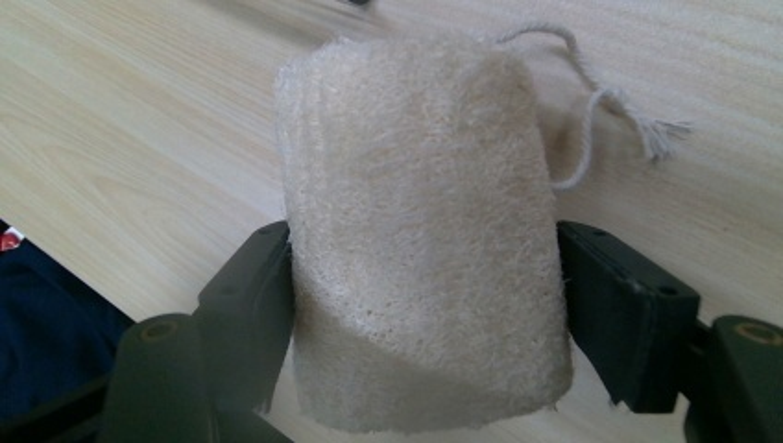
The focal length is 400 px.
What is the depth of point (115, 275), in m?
0.229
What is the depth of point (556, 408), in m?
0.145
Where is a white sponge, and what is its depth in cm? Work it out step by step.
Position in the image: (431, 335)
Endpoints: (292, 244), (553, 222)
Span in the image = √((553 - 292)² + (244 - 222)²) = 262 px
Real span ≈ 5.4 cm
Distance = focal length · real span / span in the image = 400 · 5.4 / 262 = 8.2 cm
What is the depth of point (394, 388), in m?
0.078
